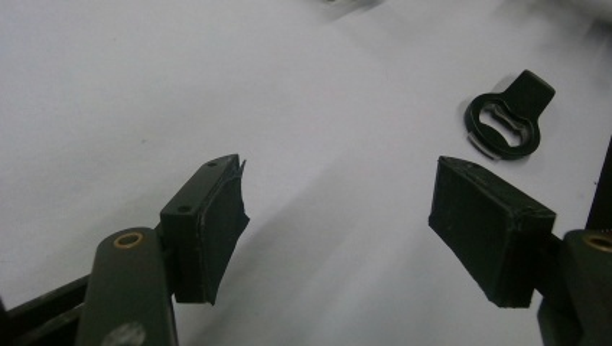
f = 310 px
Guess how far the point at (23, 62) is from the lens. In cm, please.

14.8cm

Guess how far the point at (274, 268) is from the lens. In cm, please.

12.6cm

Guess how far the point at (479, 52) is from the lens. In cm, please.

24.4cm

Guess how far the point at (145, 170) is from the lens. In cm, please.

13.4cm

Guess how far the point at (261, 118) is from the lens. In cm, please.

16.1cm

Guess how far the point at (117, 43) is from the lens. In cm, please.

16.5cm

